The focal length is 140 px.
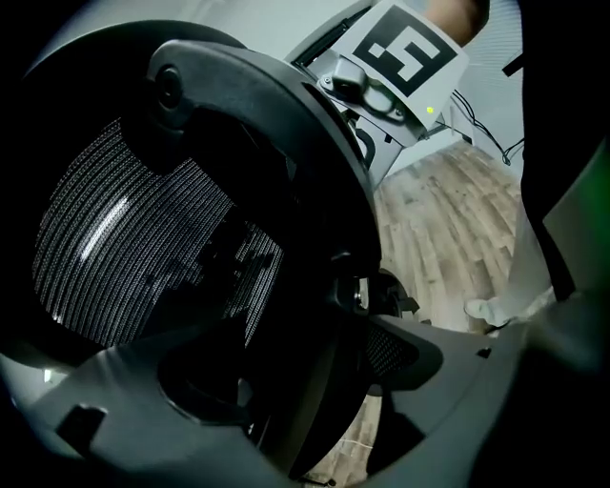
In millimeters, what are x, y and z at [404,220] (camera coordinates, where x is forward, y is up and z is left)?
(1167, 225, -917)

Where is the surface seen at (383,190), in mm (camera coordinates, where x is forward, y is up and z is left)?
(1587, 679, -968)

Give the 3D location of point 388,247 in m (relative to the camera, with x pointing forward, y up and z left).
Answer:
(1.170, -0.021, -0.735)

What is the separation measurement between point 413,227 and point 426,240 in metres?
0.19

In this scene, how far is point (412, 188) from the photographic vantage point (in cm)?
125.9

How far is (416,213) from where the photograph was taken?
1.10 m

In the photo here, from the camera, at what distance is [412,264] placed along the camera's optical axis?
0.93 m

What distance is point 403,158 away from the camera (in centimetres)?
143.7

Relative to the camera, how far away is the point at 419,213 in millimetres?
1063

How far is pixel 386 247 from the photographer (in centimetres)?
118.6

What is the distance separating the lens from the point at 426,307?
0.70m

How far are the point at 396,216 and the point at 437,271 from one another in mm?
684

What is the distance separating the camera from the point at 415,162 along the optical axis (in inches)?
54.19

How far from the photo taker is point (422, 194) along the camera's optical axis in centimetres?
111.8

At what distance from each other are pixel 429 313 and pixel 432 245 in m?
0.49
